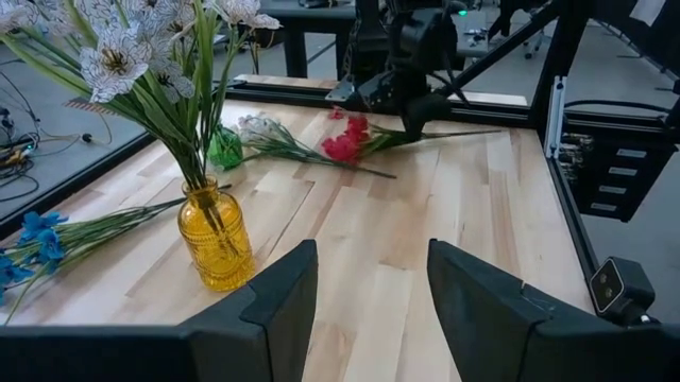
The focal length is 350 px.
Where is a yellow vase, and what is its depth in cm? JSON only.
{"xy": [210, 215], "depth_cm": 33.5}
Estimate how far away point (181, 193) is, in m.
0.537
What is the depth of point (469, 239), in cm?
43.7
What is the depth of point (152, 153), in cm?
63.5
